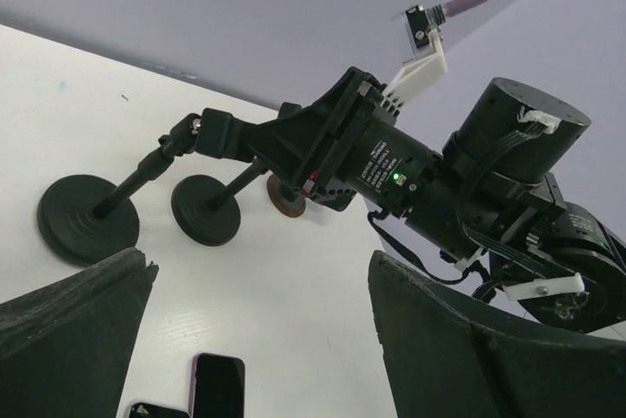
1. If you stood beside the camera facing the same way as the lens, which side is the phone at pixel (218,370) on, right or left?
left
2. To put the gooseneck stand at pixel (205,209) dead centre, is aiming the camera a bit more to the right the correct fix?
no
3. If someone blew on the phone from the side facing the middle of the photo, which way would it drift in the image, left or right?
left
